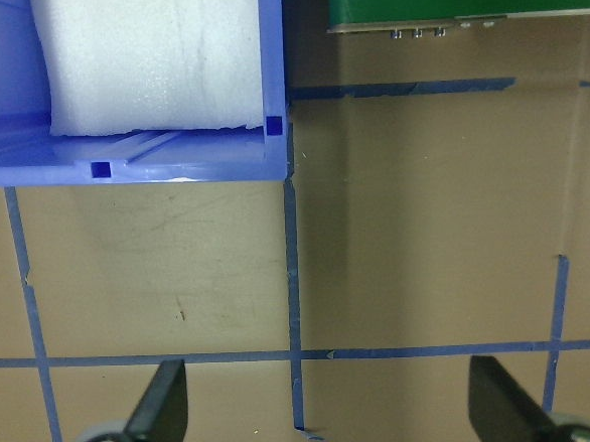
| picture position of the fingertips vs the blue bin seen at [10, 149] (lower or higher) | lower |
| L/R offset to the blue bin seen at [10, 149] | left by 0.20 meters |
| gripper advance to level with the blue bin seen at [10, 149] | 0.16 meters |
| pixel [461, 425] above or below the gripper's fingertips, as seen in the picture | below |
